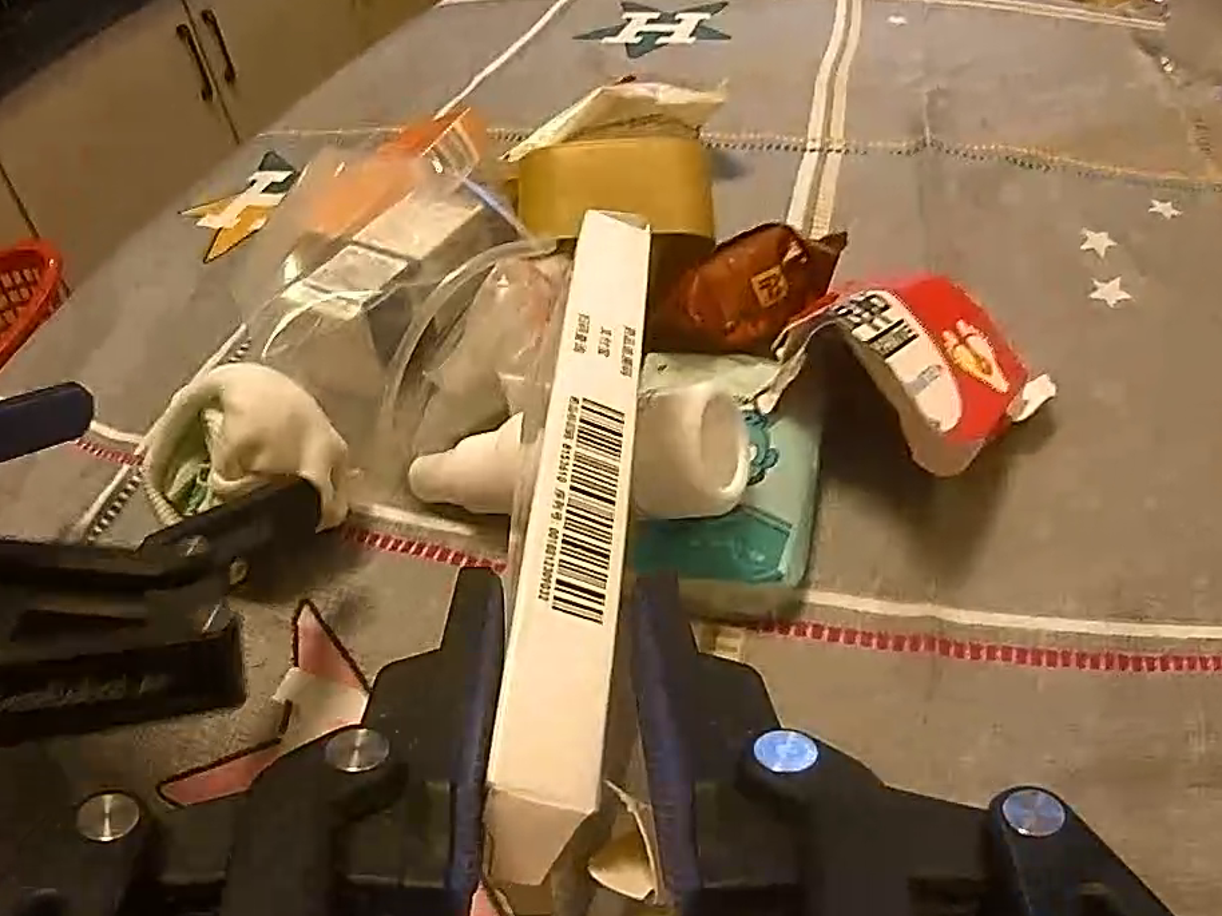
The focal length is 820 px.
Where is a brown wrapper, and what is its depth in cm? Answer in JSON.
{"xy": [740, 296], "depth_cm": 23.7}
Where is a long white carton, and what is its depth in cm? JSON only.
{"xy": [560, 653], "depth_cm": 10.4}
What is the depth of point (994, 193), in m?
0.31
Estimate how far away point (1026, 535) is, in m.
0.19
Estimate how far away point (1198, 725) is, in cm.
13.7
